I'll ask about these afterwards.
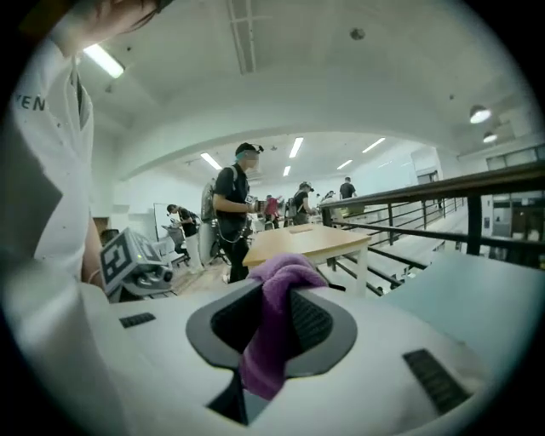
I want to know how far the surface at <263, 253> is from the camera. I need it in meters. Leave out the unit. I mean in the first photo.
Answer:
0.79
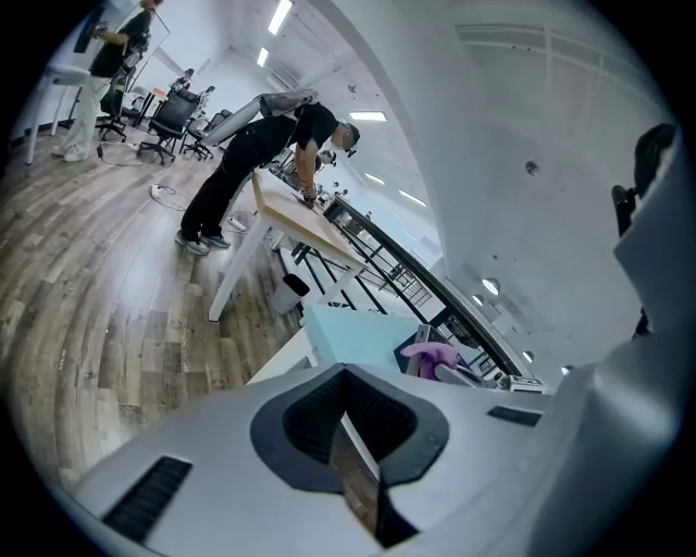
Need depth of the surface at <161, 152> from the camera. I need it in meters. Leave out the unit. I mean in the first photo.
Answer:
1.52
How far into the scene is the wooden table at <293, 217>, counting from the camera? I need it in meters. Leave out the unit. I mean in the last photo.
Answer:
0.68
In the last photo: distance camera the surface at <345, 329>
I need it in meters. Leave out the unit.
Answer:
0.30
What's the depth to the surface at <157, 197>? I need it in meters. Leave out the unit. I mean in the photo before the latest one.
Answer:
2.75
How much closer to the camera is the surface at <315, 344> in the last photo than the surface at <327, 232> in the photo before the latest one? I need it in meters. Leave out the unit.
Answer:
0.83
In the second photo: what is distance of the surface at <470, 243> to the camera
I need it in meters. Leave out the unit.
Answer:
3.77
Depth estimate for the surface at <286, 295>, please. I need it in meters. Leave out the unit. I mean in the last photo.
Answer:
1.19
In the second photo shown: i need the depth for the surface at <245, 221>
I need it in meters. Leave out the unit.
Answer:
1.90
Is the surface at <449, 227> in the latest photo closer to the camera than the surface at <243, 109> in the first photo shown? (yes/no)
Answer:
no
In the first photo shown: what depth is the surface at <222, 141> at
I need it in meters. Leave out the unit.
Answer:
1.66
